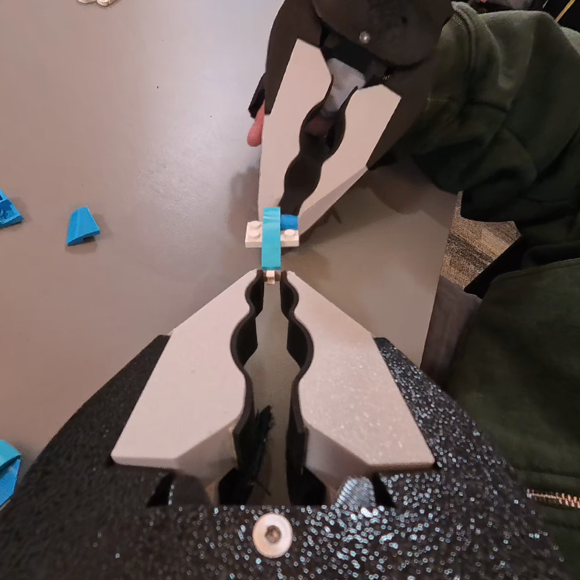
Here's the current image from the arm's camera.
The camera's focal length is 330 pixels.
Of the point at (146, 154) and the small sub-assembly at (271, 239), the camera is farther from the point at (146, 154).
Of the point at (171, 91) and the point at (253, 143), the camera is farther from the point at (171, 91).
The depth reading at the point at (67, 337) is 13 cm.
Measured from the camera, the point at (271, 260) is 14 cm away.
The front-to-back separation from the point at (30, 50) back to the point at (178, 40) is 7 cm.
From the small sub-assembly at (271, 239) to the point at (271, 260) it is 1 cm.
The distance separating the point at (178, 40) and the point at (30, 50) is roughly 12 cm.
